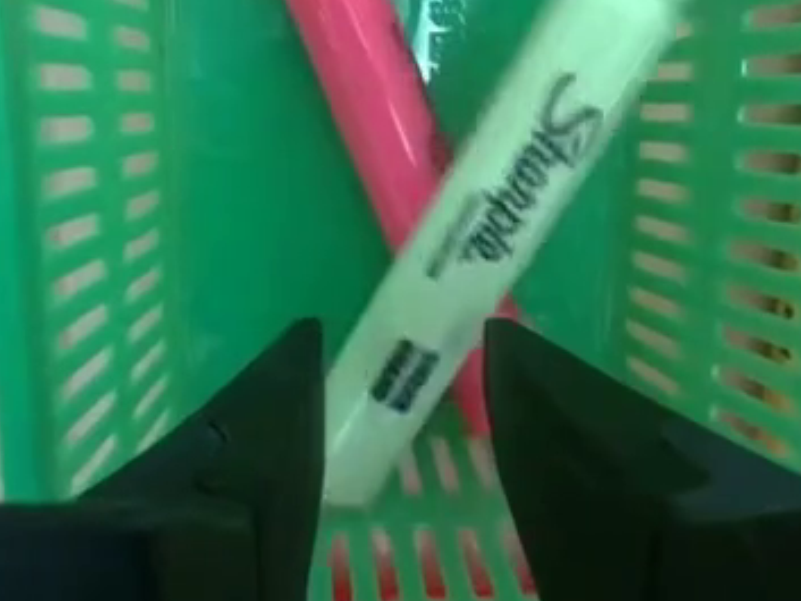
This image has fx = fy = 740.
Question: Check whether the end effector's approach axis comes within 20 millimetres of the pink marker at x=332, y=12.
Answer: no

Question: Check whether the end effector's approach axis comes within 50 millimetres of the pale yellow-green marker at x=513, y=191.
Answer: yes

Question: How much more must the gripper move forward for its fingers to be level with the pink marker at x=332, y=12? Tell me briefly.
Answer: The gripper's remaining advance to be level with the pink marker at x=332, y=12 is 3.4 centimetres.

